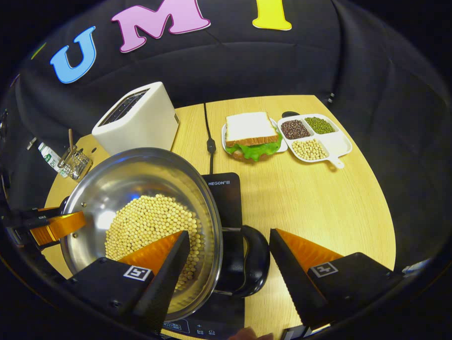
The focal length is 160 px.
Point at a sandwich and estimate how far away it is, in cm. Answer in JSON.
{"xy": [252, 136], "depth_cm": 30.0}
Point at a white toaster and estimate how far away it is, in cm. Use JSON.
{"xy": [138, 123], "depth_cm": 26.1}
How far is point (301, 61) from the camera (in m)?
0.498
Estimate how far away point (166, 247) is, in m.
0.109
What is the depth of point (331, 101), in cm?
66.4
